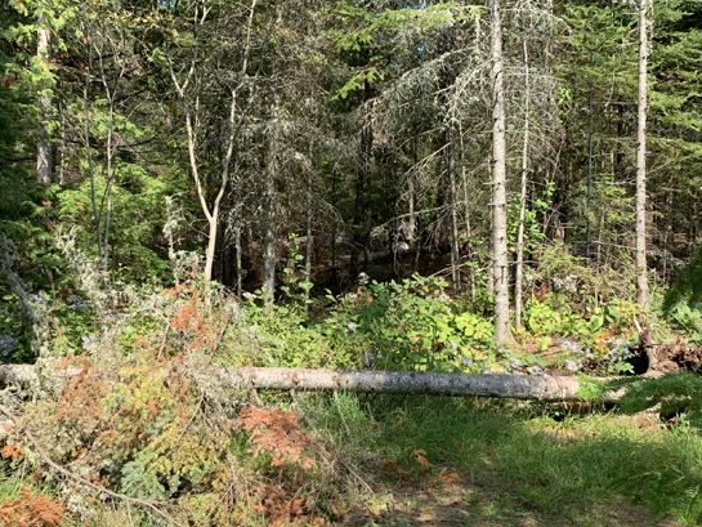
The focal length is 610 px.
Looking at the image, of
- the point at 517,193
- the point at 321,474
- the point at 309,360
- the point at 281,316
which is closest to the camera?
the point at 321,474

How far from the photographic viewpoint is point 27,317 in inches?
214

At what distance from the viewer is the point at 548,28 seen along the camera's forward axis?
10784 mm

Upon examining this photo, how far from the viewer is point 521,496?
504 centimetres

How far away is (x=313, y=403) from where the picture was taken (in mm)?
6353

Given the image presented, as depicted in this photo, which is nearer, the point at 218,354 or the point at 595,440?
the point at 218,354

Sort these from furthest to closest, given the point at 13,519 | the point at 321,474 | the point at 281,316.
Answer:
the point at 281,316 > the point at 321,474 > the point at 13,519

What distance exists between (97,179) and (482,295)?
7.65m

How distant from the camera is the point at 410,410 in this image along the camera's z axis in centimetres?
658

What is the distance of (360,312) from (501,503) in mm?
3446

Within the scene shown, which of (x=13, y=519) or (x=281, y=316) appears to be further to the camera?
(x=281, y=316)

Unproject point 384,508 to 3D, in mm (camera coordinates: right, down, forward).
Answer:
(246, 1886, 4673)

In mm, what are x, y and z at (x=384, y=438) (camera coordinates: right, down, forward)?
(311, 1710, 5930)

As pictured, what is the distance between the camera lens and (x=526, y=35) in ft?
35.9

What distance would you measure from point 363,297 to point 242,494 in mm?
4761

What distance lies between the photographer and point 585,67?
13.2 m

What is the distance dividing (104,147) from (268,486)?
910 centimetres

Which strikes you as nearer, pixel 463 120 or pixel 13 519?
pixel 13 519

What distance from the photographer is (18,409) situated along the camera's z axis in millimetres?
4503

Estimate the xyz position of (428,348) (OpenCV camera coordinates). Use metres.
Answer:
(0.99, 1.12, 8.04)

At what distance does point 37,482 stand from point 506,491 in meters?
3.74

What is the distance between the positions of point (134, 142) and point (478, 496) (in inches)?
381

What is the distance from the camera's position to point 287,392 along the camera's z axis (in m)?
6.12
